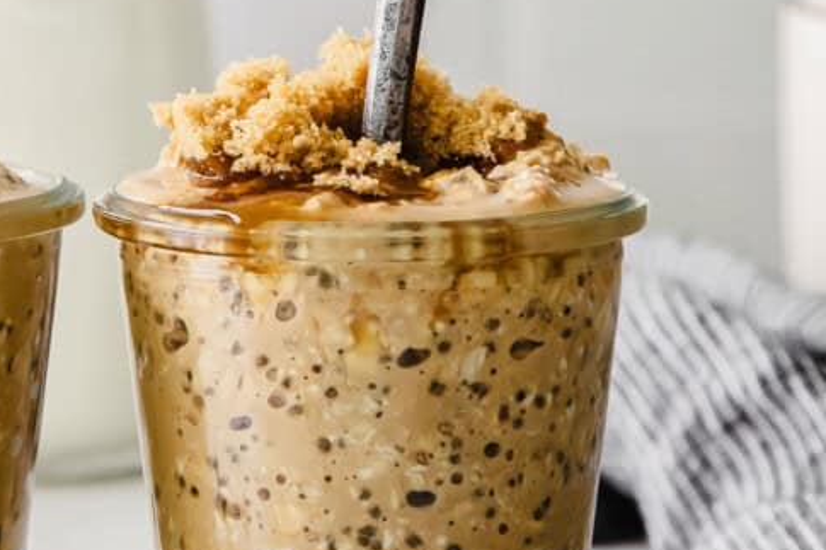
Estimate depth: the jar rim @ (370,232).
About 53.3 cm

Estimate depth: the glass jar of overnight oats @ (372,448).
About 54.1 cm

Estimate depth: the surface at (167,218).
About 54.8 cm

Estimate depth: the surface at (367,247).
About 53.3 cm

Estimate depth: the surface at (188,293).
About 54.9 cm

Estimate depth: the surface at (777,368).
About 69.1 cm

